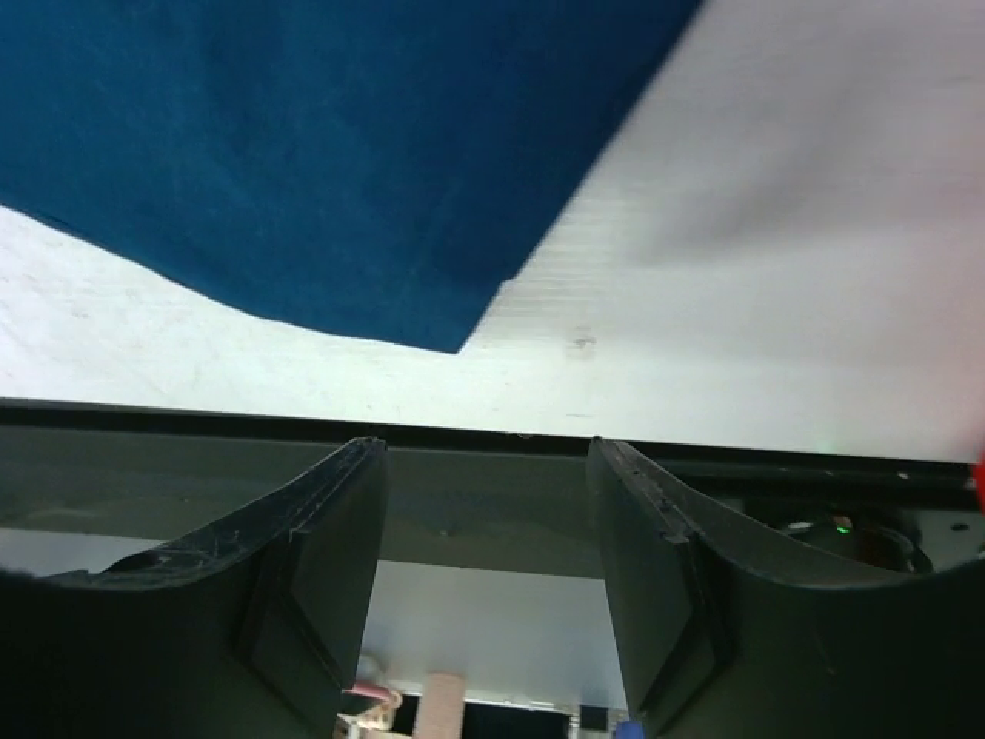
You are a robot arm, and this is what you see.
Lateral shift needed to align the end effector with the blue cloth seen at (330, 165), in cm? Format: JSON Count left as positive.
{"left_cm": 3.9}
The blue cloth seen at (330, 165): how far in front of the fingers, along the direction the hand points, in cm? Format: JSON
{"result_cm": 6.1}
